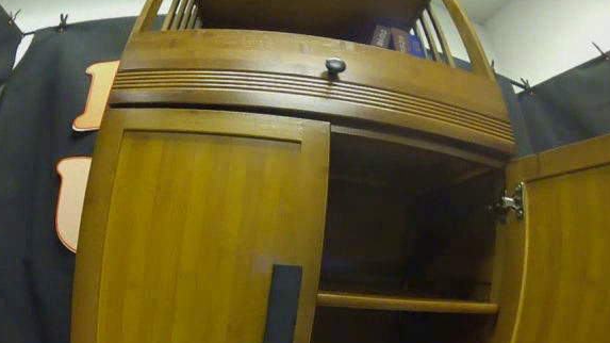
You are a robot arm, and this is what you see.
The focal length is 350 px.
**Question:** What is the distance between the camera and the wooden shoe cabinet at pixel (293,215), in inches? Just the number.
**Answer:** 14

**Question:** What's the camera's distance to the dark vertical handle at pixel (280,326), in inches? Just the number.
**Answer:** 12

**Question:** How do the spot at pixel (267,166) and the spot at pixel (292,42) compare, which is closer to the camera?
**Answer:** spot at pixel (267,166)

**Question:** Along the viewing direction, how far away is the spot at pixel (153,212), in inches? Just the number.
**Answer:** 13

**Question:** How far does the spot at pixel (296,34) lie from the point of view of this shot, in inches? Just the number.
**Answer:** 18

